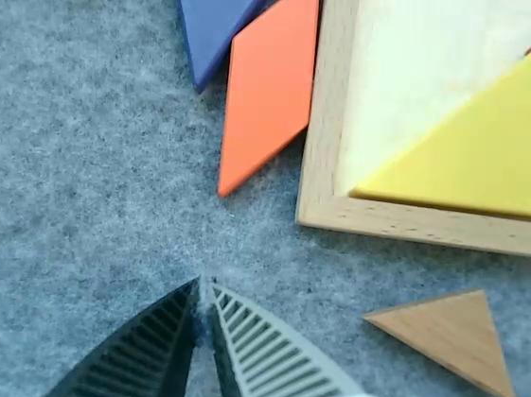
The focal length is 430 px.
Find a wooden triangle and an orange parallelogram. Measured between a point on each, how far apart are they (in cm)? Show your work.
Wooden triangle: pixel (446, 331), depth: about 11.8 cm
Orange parallelogram: pixel (271, 90), depth: about 12.4 cm
Gap across the image: about 8.3 cm
Depth gap = 12.4 - 11.8 = 0.6 cm
Total distance = sqrt(gap across the image^2 + depth gap^2) = sqrt(8.3^2 + 0.6^2) = 8.3 cm
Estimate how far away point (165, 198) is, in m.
0.133
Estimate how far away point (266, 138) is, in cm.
12.3
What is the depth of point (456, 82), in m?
0.128
